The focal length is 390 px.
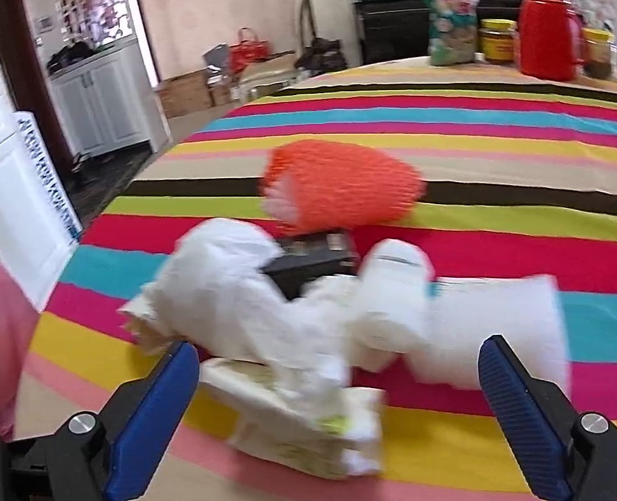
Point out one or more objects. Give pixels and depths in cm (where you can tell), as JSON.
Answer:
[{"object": "snack bag", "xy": [454, 19], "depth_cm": 70.1}, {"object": "red thermos", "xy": [550, 25], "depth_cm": 57.0}, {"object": "white roll-like wad", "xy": [496, 330]}, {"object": "orange foam net", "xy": [344, 190]}, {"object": "flattened tissue pack", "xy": [299, 425], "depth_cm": 15.8}, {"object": "small dark box", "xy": [312, 260], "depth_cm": 26.2}]

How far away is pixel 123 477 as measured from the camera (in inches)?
2.56

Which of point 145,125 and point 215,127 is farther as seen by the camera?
point 145,125

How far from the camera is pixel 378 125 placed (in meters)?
0.539

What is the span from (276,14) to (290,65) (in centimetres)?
139.2

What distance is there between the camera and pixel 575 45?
575mm

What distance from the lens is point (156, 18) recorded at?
350.4 cm

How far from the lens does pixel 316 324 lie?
0.183 m

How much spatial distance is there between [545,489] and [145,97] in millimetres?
3514

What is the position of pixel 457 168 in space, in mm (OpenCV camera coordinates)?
(164, -91, 403)

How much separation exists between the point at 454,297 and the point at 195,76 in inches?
162.99

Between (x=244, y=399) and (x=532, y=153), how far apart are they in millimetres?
421

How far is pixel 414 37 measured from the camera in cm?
203.3

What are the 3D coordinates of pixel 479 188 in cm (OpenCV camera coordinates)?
(17.1, -6.2, 36.2)

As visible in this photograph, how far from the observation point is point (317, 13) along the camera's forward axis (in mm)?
2375

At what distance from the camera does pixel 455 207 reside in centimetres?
34.5

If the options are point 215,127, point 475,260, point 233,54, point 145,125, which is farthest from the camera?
point 233,54

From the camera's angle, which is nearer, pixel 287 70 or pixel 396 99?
pixel 396 99
